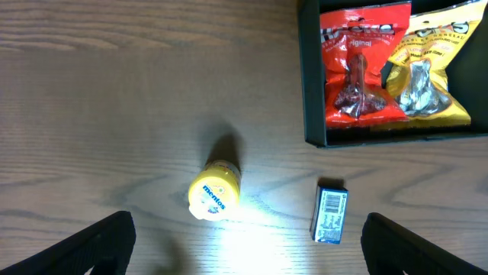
Input: Looking at this photo, what's the depth of the yellow candy bag at (441, 29)? Report lengths in cm.
Output: 28.9 centimetres
Input: Quick check: width of the small blue box at (331, 202)? Report lengths in cm.
Output: 4.2 centimetres
Input: How long is the small blue box at (331, 202), measured along its longest visible side? Report lengths in cm.
Output: 7.6 centimetres
Input: Which has the larger depth value, the small blue box at (331, 202) or the red snack packet at (363, 30)?
Output: The small blue box
